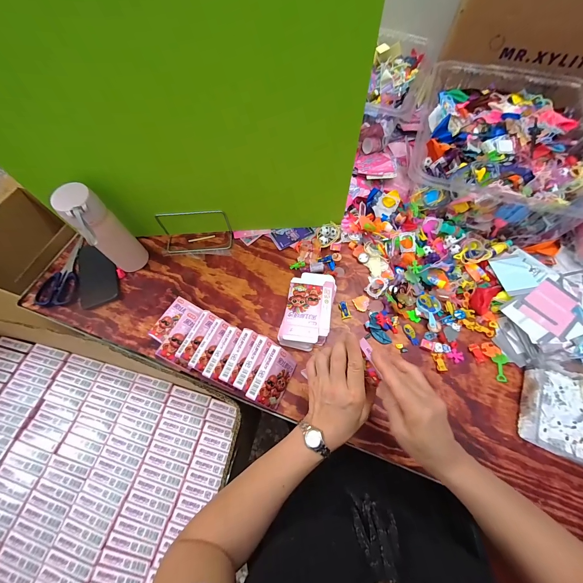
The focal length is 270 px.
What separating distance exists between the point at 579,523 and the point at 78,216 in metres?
0.87

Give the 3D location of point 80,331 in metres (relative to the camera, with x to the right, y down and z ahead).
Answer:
(-0.421, 0.080, 0.538)

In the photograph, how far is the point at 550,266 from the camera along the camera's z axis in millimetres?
546

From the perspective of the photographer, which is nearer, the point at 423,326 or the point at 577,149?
the point at 423,326

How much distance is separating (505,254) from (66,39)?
88.5 centimetres

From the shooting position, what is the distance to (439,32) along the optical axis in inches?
30.57

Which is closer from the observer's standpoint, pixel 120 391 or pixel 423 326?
pixel 423 326

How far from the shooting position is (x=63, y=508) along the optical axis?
1.694 feet

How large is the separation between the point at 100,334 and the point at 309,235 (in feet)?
1.58

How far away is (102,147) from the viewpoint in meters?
0.53

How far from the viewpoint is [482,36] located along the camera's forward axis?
68.9 cm

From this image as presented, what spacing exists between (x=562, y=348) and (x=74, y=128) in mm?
935

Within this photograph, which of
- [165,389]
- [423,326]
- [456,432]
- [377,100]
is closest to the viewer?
[456,432]

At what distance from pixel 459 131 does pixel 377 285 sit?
370mm

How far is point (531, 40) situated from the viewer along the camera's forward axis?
0.67 meters

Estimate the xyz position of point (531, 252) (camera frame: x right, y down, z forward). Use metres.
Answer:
(0.499, -0.080, 0.563)

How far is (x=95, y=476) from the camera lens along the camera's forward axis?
0.54m

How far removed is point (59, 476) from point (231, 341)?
0.47 meters

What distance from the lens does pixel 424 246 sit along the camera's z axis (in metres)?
0.58

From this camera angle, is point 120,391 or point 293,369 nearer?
point 293,369

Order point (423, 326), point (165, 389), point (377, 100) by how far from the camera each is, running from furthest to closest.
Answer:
1. point (377, 100)
2. point (165, 389)
3. point (423, 326)

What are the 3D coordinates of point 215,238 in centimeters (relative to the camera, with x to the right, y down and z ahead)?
(-17.9, -12.5, 63.6)

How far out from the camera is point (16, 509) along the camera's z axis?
526mm
